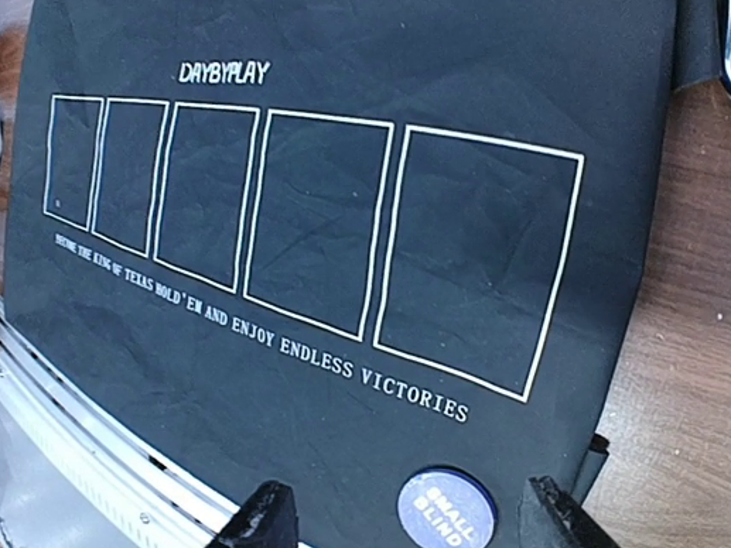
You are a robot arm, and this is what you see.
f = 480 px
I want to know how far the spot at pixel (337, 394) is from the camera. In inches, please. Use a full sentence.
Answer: From the lens, the spot at pixel (337, 394) is about 8.7 inches away.
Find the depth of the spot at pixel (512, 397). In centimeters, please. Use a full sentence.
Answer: The camera is separated from the spot at pixel (512, 397) by 17.9 centimeters.
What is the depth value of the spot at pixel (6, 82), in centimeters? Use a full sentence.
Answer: The spot at pixel (6, 82) has a depth from the camera of 38.6 centimeters.
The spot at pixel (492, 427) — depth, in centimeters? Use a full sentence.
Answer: From the lens, the spot at pixel (492, 427) is about 18.4 centimeters away.
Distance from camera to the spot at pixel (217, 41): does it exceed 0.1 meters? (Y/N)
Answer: Y
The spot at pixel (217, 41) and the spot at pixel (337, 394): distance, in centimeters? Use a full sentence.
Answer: From the spot at pixel (217, 41) to the spot at pixel (337, 394) it is 19.7 centimeters.
